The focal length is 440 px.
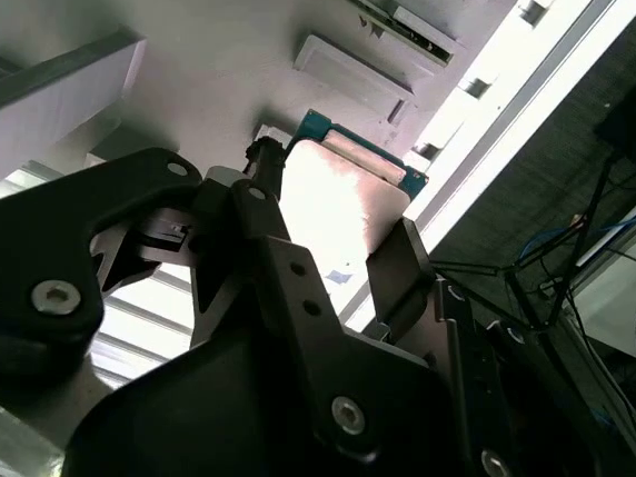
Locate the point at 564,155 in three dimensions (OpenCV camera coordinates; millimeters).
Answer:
(636, -216, 1144)

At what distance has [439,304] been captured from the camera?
0.373ft

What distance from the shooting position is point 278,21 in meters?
0.200

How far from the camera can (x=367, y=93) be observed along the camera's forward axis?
0.206 meters

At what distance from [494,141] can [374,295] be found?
0.137m

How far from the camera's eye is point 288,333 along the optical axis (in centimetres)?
7.4

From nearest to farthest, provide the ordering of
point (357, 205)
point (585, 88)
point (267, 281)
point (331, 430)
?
point (331, 430) → point (267, 281) → point (357, 205) → point (585, 88)

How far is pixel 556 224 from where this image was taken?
1261mm

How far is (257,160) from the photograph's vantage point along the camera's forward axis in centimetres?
13.4

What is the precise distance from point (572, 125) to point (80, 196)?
125.0cm

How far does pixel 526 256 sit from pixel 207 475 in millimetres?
1240

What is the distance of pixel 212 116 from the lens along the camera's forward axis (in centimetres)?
22.6

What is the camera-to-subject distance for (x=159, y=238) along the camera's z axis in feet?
0.340

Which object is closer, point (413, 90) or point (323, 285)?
point (323, 285)

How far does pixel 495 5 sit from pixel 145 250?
7.34 inches

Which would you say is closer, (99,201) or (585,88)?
(99,201)

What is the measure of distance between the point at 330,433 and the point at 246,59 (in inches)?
7.51

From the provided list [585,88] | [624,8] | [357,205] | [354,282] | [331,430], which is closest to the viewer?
[331,430]

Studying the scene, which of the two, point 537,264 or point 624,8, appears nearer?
point 624,8

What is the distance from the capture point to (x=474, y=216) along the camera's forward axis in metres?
1.249

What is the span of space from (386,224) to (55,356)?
0.110 meters

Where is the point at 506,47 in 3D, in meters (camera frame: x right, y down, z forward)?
(0.091, -0.092, 0.212)

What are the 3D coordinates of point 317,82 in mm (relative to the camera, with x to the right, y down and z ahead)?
(0, -76, 214)
